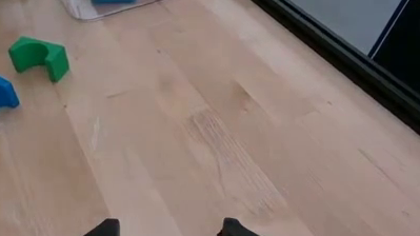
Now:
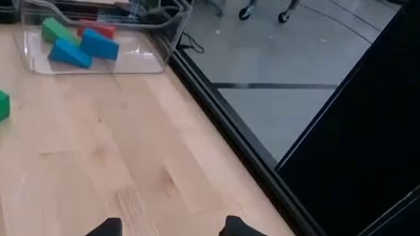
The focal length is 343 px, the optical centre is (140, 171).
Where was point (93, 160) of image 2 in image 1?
[160, 92]
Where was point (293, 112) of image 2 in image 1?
[372, 0]
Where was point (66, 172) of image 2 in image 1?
[137, 109]
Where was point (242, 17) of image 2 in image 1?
out of view
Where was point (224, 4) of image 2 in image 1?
out of view
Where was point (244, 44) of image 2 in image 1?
out of view
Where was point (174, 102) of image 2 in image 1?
[233, 13]
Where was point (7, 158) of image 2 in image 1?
[78, 108]
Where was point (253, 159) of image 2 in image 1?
[338, 50]
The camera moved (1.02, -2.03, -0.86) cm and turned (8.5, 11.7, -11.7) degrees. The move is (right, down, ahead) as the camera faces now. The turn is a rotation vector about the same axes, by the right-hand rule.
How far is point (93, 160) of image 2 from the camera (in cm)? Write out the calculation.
In image 1: (160, 92)
Lens distortion: small
Without the rotation = (160, 92) rotated by (-8.5, -11.7, 11.7) degrees = (101, 142)
Shift in y = 142 - 160 = -18 px
Pixels from centre = 142 - 171 = -29 px
Depth = (focal length · move down - pixels from centre · move ahead) / shift = (343 · (-2.03) - (-29) · (-0.86)) / (-18) = (-696.29 - 24.94) / (-18) = -721.23 / (-18) = 40.1 cm
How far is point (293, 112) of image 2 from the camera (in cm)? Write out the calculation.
In image 1: (372, 0)
Lens distortion: small
Without the rotation = (372, 0) rotated by (-8.5, -11.7, 11.7) degrees = (293, 109)
Shift in y = 109 - 112 = -3 px, too small to triangulate
Depth by eye ≈ 236.3 cm
